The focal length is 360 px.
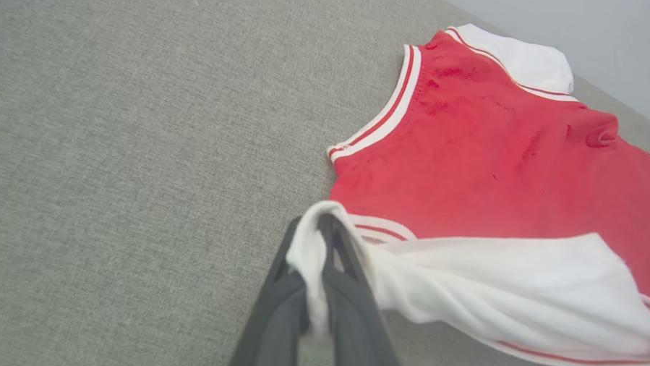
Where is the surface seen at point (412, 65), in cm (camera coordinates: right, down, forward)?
(7.2, -9.8, 29.7)

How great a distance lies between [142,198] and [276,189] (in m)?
0.070

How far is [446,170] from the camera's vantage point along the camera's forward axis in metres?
0.251

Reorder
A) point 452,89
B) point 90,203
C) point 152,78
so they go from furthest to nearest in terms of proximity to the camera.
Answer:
point 452,89
point 152,78
point 90,203

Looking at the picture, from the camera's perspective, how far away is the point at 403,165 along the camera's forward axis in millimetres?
242

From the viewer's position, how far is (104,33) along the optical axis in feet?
0.747

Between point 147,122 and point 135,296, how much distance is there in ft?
0.320

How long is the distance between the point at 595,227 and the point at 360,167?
214 mm

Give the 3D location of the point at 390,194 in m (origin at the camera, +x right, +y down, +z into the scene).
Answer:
(0.042, 0.007, 0.225)

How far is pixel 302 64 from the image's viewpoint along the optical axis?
0.268 m

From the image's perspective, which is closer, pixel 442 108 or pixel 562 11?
pixel 442 108

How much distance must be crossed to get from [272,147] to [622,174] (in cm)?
33.2

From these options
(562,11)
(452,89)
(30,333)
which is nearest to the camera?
(30,333)

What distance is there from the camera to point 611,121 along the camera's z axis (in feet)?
1.081

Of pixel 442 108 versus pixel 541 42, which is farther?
pixel 541 42

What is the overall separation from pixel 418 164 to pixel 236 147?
122mm

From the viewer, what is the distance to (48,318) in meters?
0.147

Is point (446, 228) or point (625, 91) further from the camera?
point (625, 91)

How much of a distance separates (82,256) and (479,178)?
0.248 meters

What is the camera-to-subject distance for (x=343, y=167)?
22.4 cm

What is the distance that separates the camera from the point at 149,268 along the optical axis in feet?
0.557

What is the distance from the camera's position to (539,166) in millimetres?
282

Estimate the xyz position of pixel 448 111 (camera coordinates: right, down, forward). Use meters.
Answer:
(0.099, -0.058, 0.286)
